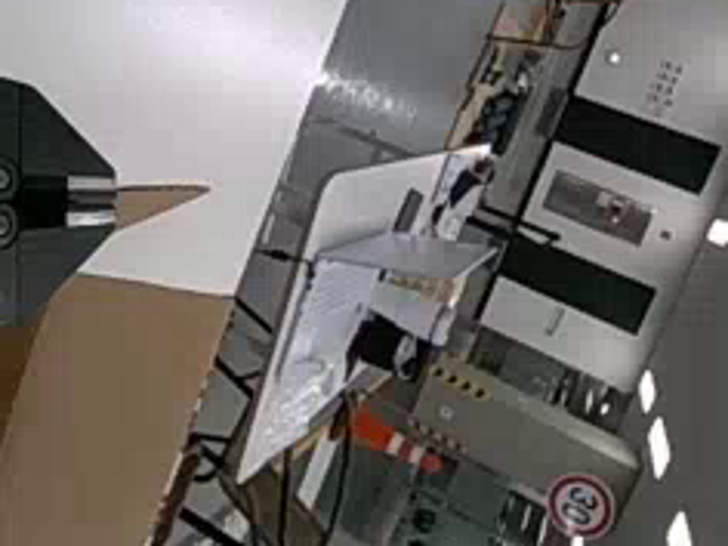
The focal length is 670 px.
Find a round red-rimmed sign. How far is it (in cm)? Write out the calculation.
Location: (581, 498)
Opposite edges: (550, 507), (615, 507)
Size in pixels = 615 - 550 = 65 px
True size: about 43.0 cm
Distance from the camera = focal length * true size / size in pixels = 670 * 43.0 / 65 = 443.2 cm
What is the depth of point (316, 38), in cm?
58.1
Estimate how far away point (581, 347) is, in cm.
1010.0
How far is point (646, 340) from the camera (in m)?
9.790
